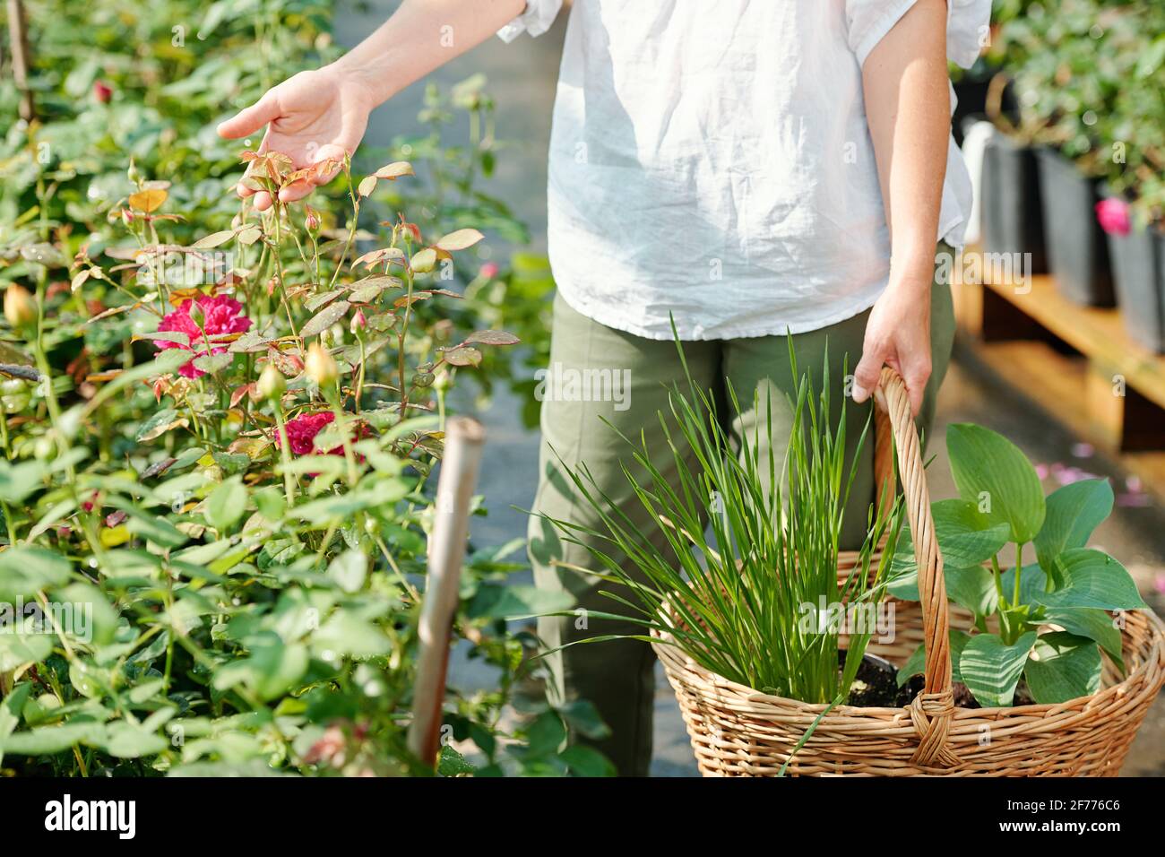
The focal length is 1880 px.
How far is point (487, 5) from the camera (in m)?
1.875
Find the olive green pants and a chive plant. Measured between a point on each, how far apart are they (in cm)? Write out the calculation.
Olive green pants: pixel (606, 457), depth: about 198.0 cm
Chive plant: pixel (745, 545), depth: about 162.9 cm
Offset across the image: about 13.6 cm
Depth offset = 198.0 - 162.9 = 35.1 cm
Straight-line distance = sqrt(offset across the image^2 + depth offset^2) = sqrt(13.6^2 + 35.1^2) = 37.6 cm
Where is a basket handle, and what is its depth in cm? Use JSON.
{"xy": [927, 558], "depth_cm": 154.0}
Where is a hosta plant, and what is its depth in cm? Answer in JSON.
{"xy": [1026, 590], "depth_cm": 176.0}
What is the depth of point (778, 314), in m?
1.882
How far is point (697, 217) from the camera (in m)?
1.876
